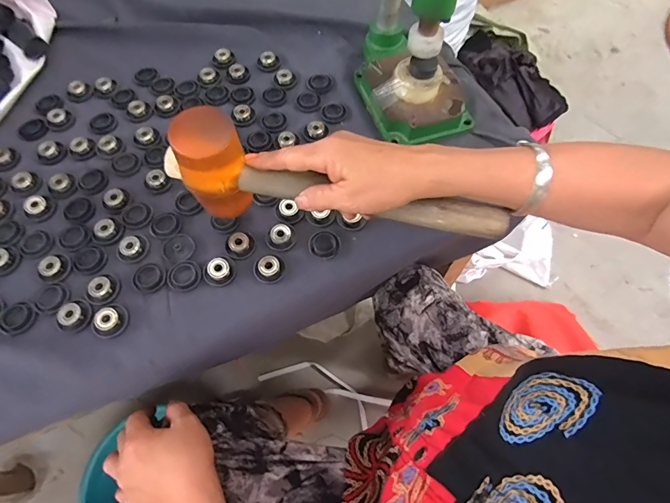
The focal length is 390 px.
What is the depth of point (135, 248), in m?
0.411
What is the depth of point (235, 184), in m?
0.315
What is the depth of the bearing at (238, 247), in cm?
41.7
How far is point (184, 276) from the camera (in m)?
0.401
